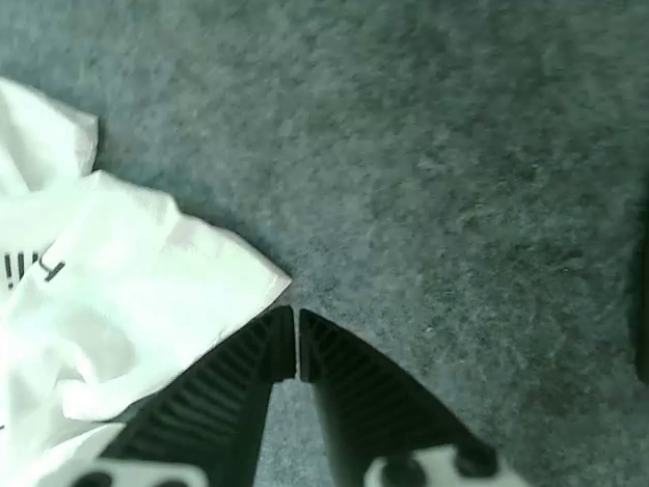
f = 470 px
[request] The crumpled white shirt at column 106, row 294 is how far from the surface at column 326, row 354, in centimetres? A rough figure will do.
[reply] 13 centimetres
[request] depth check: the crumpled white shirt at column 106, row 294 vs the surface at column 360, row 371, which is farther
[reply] The crumpled white shirt at column 106, row 294
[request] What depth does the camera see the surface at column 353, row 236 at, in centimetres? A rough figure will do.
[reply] 21 centimetres
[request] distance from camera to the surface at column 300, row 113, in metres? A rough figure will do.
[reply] 0.19 metres
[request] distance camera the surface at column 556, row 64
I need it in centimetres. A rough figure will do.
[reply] 19 centimetres
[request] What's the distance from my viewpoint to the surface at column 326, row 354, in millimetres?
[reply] 115 millimetres
